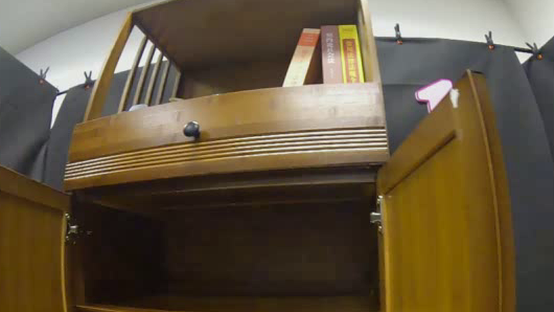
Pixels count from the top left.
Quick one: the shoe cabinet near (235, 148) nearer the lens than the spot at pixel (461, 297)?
no
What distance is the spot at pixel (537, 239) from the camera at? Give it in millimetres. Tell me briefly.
Measured from the camera, the spot at pixel (537, 239) is 781 mm away.
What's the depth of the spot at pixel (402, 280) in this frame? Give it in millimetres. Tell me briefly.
Along the camera's viewing axis, the spot at pixel (402, 280) is 331 mm out.
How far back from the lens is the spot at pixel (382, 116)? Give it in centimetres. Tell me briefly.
From the viewpoint of this photo, the spot at pixel (382, 116) is 48.1 cm away.
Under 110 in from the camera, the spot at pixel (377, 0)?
yes
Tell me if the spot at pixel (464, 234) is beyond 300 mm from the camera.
no
